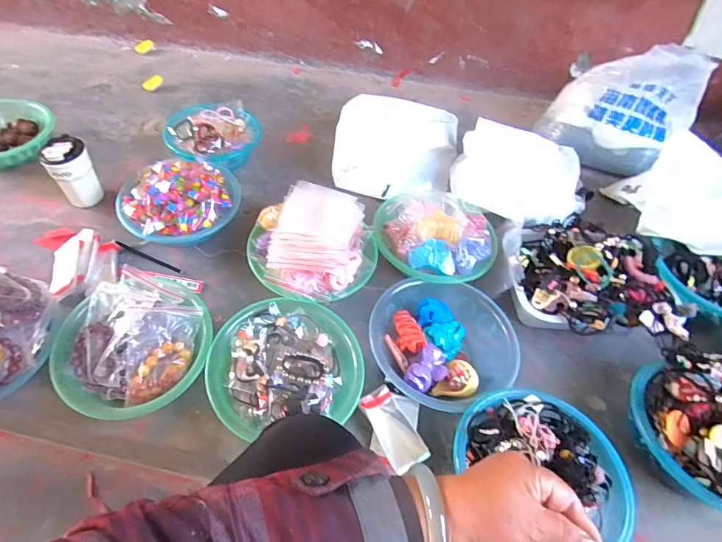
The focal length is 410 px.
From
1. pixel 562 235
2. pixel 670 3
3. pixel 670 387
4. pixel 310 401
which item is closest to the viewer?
pixel 310 401

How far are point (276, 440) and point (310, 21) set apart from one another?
1235 millimetres

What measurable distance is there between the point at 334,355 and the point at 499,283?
34.5cm

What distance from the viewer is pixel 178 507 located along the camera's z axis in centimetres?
27.4

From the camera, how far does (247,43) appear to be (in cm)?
131.0

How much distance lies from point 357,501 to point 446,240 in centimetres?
56.1

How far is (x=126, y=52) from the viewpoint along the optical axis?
4.090 ft

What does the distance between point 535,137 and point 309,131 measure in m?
0.564

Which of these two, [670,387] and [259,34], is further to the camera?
[259,34]

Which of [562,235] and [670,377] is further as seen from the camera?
[562,235]

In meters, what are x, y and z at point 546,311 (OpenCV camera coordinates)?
(0.318, 0.070, 0.757)

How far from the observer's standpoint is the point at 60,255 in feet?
2.430

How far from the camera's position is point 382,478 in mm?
306

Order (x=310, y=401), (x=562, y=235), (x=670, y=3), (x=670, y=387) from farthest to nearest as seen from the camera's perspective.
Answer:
(x=670, y=3) > (x=562, y=235) > (x=670, y=387) > (x=310, y=401)

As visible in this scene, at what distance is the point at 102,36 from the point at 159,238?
3.324 ft

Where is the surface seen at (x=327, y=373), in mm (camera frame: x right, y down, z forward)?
(-55, 162, 646)

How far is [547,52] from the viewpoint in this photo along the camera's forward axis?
124.3 cm

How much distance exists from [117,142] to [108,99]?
23.5 centimetres

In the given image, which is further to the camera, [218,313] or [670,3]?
[670,3]

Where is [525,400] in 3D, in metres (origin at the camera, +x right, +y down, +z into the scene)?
(0.242, 0.195, 0.648)

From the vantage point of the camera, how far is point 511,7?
116.6 centimetres

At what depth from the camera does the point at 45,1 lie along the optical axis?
122.2cm

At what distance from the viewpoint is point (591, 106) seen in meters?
1.087
